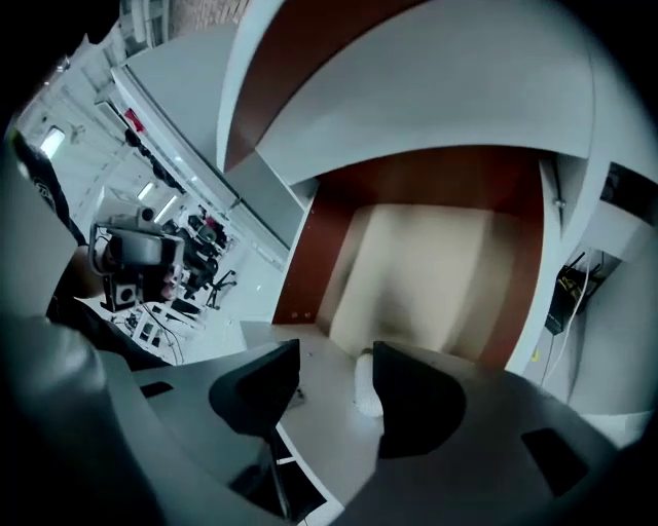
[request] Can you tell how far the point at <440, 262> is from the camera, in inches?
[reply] 7 in
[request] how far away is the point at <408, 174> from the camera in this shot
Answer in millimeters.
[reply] 167 mm
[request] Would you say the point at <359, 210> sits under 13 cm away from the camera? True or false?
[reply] False
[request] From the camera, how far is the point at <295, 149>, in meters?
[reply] 0.15 m
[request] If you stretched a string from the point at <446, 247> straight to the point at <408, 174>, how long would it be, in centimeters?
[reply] 11 cm
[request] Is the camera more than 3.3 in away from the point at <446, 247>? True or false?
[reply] True
